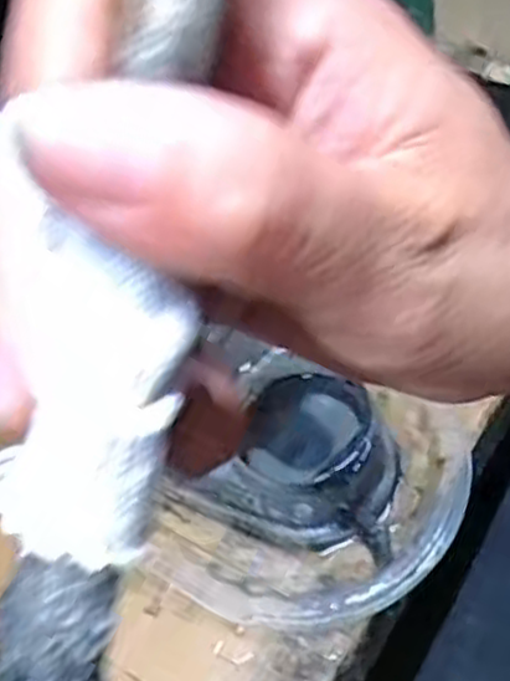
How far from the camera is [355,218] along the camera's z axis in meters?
0.114

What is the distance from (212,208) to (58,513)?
42mm

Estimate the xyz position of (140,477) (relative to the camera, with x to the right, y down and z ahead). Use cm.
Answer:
(-1.4, 1.7, 11.4)

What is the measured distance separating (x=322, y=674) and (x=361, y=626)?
0.083 feet

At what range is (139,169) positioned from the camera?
0.339ft

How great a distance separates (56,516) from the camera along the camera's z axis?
0.368 feet

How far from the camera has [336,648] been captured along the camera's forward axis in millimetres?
375

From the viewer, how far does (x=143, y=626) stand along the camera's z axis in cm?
40.2

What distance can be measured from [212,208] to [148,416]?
2.8 cm

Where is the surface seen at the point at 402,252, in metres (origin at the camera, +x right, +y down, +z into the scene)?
(0.021, -0.012, 0.122)

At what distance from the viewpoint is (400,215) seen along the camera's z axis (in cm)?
12.1

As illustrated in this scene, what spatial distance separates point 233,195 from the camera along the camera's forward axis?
0.105 metres

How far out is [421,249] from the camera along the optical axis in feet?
0.408

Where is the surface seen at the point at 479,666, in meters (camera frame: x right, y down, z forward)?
(0.134, 0.194, 0.512)

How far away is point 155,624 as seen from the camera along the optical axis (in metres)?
0.402
